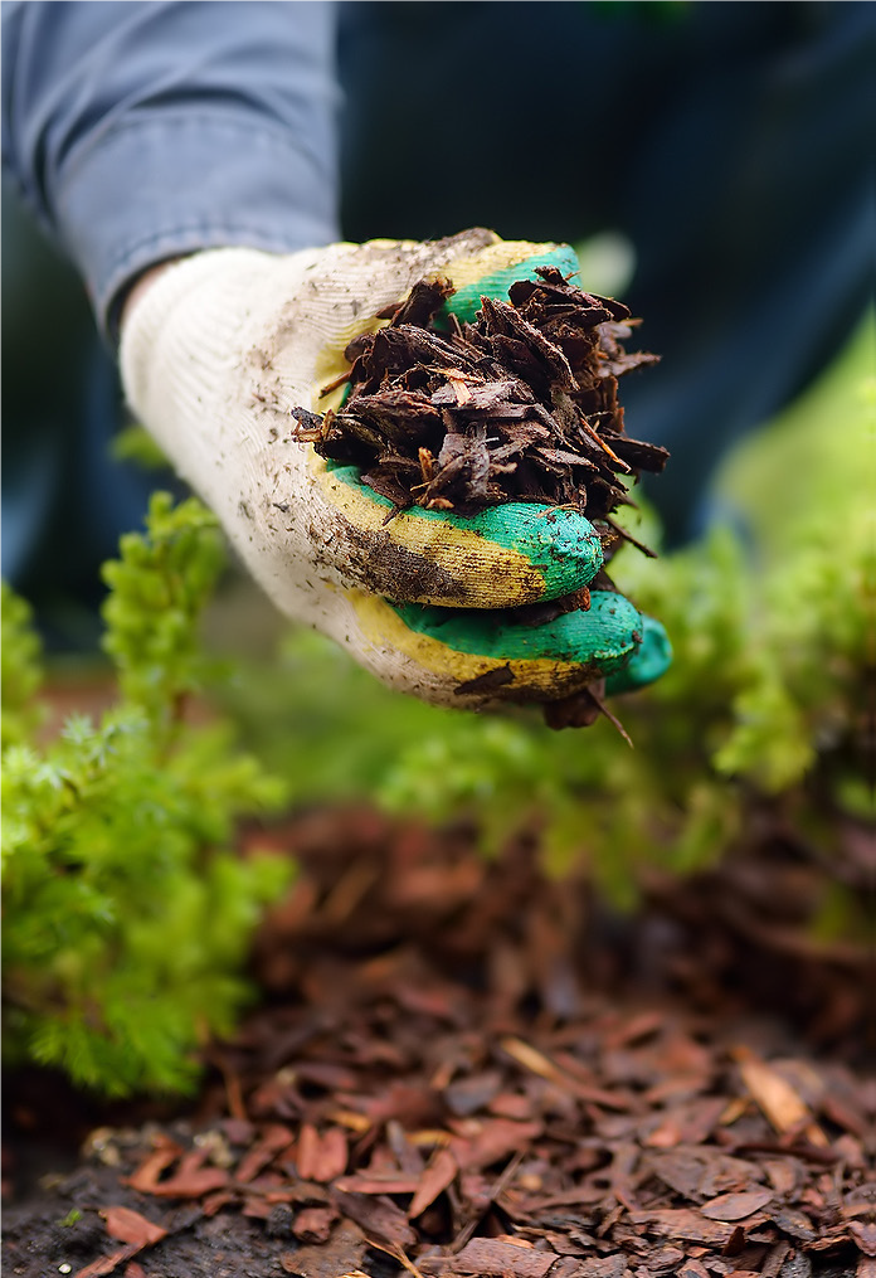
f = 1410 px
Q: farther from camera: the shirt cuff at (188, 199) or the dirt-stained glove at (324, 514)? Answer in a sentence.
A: I think the shirt cuff.
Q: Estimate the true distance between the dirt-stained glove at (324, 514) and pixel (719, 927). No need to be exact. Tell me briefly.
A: Roughly 30 cm.
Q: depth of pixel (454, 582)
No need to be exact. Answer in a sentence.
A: Its depth is about 35 cm.
